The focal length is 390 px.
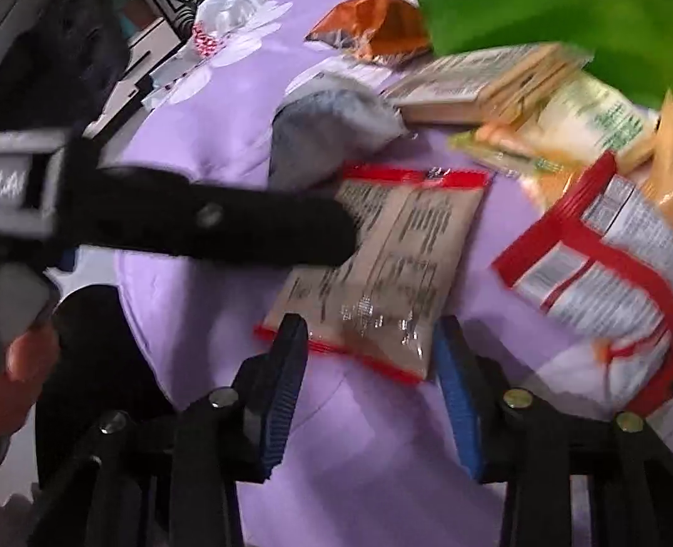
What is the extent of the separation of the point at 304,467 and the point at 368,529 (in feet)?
0.11

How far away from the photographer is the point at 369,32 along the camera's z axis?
0.661ft

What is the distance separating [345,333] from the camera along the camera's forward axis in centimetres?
13.5

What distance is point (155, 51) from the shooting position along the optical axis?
1676 mm

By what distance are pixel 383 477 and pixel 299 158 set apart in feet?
0.46

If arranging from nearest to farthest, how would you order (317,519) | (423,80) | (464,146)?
(317,519)
(464,146)
(423,80)

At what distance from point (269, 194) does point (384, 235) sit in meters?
0.07

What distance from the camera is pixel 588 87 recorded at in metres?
0.13

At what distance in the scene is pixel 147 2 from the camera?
162.0cm

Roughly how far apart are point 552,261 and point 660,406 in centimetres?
6.2

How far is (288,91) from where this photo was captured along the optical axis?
275mm

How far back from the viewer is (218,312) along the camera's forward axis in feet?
0.59

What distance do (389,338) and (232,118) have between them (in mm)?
236

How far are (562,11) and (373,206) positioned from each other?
13.1 cm

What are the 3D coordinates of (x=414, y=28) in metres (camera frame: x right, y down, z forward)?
(0.048, -0.158, 0.209)

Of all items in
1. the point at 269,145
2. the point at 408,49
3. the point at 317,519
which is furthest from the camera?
the point at 269,145

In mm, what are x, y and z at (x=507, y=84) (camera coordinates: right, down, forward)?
(63, -69, 120)

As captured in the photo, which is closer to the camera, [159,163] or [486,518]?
[486,518]

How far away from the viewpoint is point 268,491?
12.7cm

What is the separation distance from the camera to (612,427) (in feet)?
0.21

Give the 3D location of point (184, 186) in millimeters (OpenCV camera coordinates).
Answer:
(-33, -18, 76)

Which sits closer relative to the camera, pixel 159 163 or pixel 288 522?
pixel 288 522

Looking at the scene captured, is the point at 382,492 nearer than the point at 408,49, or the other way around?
the point at 382,492
